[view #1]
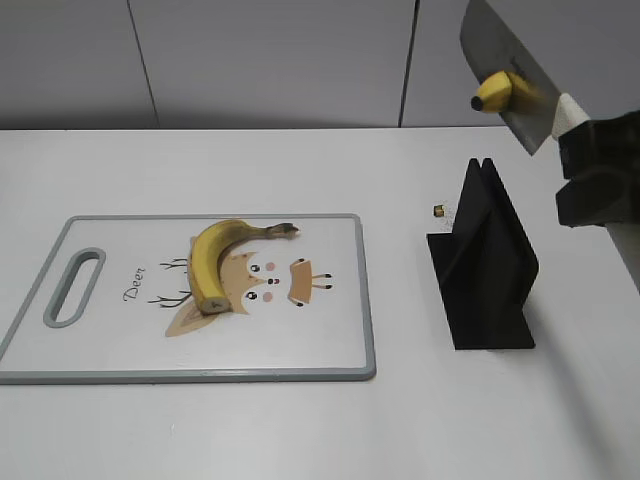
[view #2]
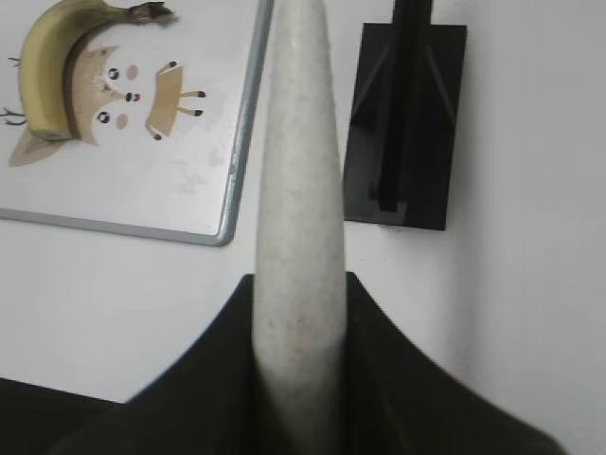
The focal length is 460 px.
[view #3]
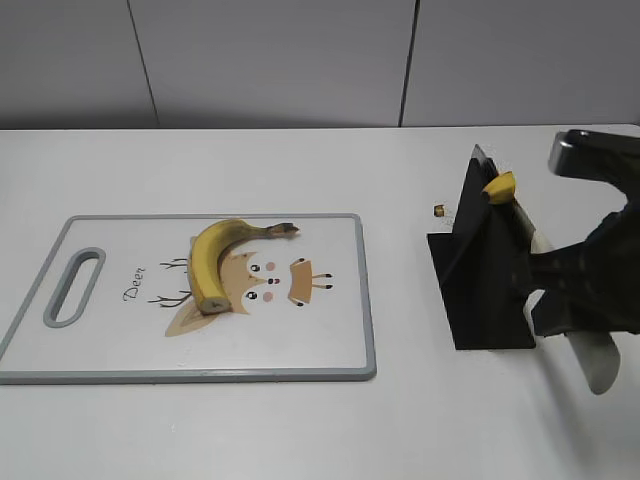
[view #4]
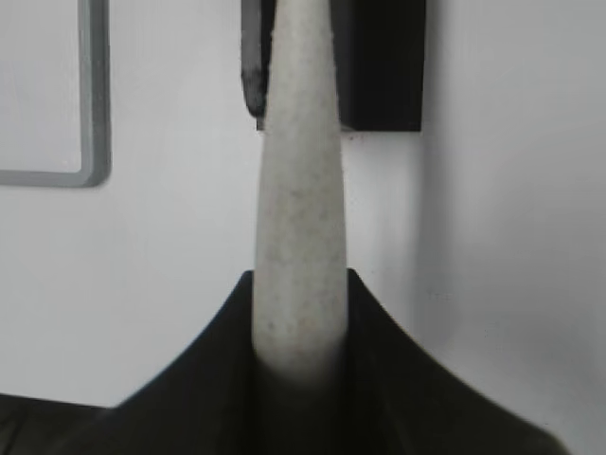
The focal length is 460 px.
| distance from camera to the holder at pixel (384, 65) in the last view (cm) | 21 |
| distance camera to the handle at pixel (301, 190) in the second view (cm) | 9 |
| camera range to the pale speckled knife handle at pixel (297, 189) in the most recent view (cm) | 9 |
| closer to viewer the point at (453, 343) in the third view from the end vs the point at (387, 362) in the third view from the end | point at (387, 362) in the third view from the end |
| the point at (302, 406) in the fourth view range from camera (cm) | 9 |
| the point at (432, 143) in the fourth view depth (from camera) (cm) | 22 |
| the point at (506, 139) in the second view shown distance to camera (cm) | 34 |
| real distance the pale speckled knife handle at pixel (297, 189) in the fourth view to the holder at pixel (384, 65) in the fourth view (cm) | 15 |
